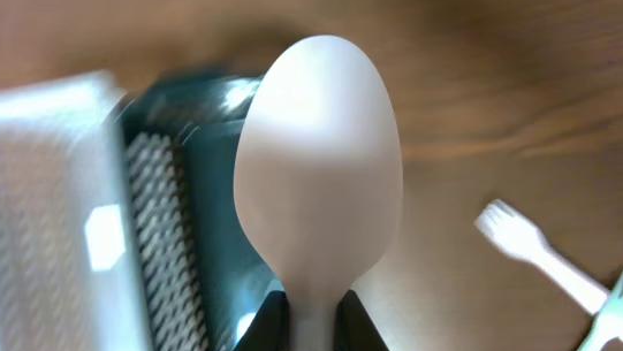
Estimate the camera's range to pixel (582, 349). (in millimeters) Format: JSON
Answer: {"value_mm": 295}
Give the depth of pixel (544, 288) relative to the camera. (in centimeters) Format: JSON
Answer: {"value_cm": 29.8}
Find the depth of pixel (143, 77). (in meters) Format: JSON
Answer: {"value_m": 0.340}
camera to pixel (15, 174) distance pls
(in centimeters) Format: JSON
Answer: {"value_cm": 35.7}
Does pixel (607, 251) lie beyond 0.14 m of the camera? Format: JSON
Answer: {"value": true}
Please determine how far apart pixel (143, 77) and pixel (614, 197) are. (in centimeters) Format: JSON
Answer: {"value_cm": 40.8}
